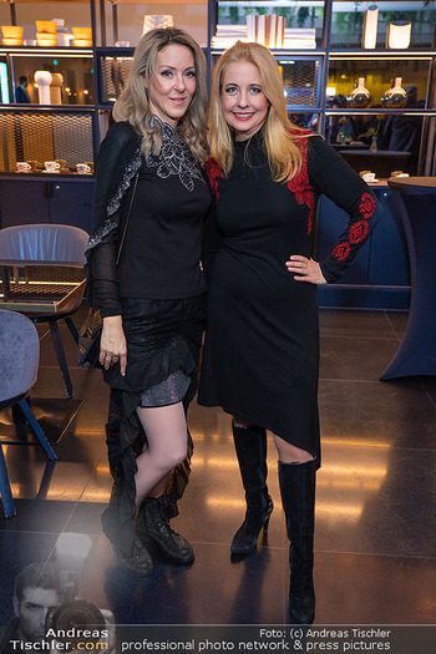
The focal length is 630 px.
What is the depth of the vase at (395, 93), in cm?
488.1
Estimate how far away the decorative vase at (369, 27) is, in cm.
475.5
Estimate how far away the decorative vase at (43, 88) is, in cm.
511.3
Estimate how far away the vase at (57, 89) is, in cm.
529.9
